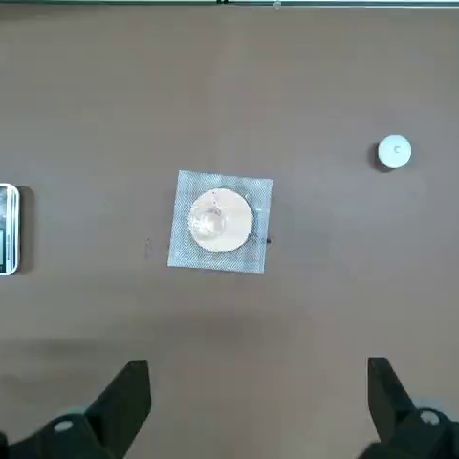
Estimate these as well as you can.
(1) Gust hitting the small white cap near column 394, row 152 on its outward-facing side: would it move left or right in the photo?
Solution: Left.
(2) Should a rope on the small white cap near column 394, row 152 be pulled rightwards to centre it in the frame?
Solution: No.
